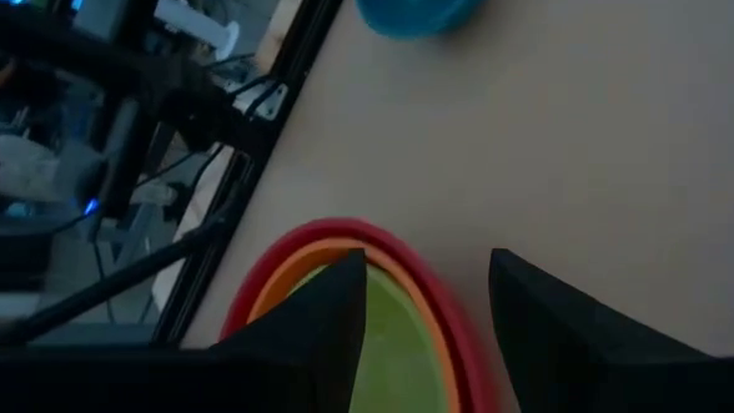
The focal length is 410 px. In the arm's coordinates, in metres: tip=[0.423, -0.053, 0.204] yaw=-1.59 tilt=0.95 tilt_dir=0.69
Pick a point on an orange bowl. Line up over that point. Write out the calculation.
Orange bowl: pixel (320, 252)
Spot straight below the gripper: (625, 292)
Offset right in the picture ~ -0.185 m
Offset up in the picture ~ 0.032 m
Picture right, in the arm's axes = (cos(yaw), sin(yaw)) = (cos(-1.59), sin(-1.59)) = (-0.019, -1.000)
Picture up, in the arm's axes = (-sin(yaw), cos(yaw)) = (1.000, -0.019)
Move = offset right * picture right + offset up * picture up = -0.185 * (-0.019, -1.000) + 0.032 * (1.000, -0.019) = (0.036, 0.184) m
Target = tip + move = (0.423, -0.053) + (0.036, 0.184) = (0.459, 0.131) m
Length of the move = sqrt(0.036**2 + 0.184**2) = 0.187 m
Lined up already (within 0.02 m)? 0.187 >= 0.02, so no
